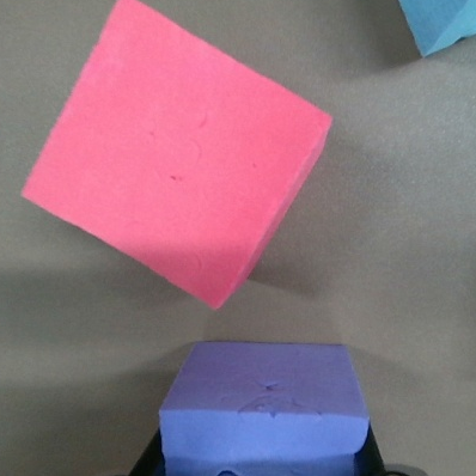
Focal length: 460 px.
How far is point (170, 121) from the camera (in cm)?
11.7
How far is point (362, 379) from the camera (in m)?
0.188
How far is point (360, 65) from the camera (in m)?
0.172
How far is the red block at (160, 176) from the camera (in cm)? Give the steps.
Real span ≈ 5.7 cm
Edges: (118, 249), (230, 57)
Span in pixels = sqrt((230 - 118)^2 + (249 - 57)^2) = 222 px
Distance = focal length * real span / span in pixels = 460 * 5.7 / 222 = 11.8 cm
